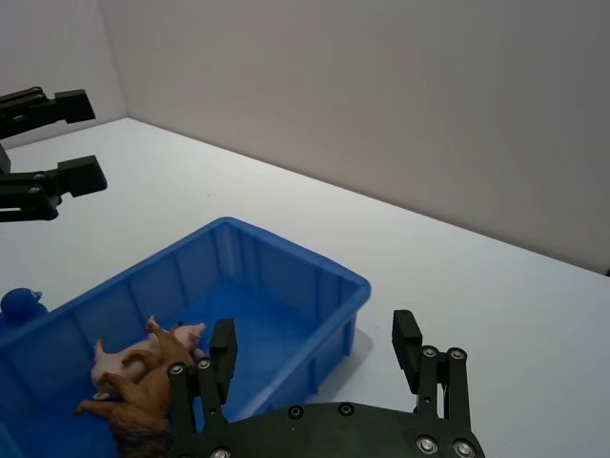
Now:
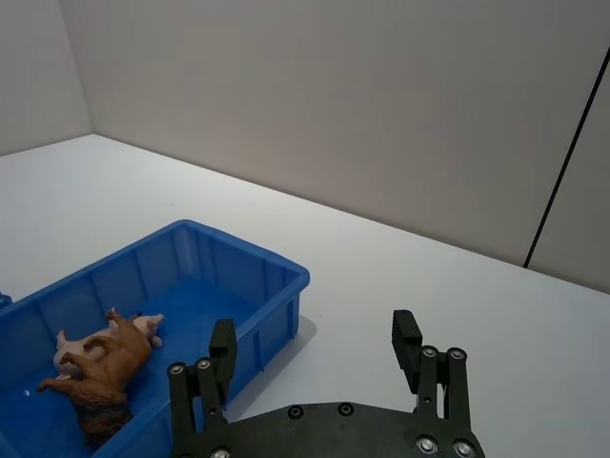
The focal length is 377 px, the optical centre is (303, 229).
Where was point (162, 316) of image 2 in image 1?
[204, 325]
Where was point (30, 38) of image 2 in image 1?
[65, 18]
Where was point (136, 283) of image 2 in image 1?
[176, 287]
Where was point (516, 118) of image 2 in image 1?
out of view
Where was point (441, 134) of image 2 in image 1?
[518, 121]
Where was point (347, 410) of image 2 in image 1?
on the gripper
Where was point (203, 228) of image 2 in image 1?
[247, 227]
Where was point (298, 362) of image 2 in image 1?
[355, 383]
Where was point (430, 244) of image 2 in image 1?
[495, 246]
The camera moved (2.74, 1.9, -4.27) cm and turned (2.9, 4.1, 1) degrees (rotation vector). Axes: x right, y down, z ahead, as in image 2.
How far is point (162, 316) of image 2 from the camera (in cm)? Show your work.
In image 1: (204, 325)
Lens distortion: small
With the camera's turn undone = (204, 325) rotated by (-2.9, -4.1, -1) degrees = (175, 350)
Disparity in y = 350 - 316 = 34 px
Pixels from centre = 350 - 229 = 121 px
Depth = (focal length × move down - pixels from centre × move ahead) / disparity = (377 × 1.9 - 121 × (-4.27)) / 34 = (716.3 - (-516.67)) / 34 = 1232.97 / 34 = 36.3 cm
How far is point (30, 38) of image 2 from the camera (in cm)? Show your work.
In image 1: (65, 18)
Lens distortion: small
With the camera's turn undone = (65, 18) rotated by (-2.9, -4.1, -1) degrees = (29, 37)
Disparity in x = 29 - 30 = -1 px, too small to triangulate
Depth by eye ≈ 73.7 cm
